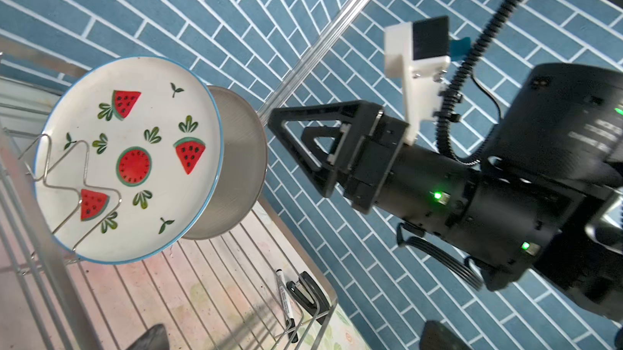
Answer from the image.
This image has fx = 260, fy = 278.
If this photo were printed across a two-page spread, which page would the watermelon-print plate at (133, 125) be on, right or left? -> Left
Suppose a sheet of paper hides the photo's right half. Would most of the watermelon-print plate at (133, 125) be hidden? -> No
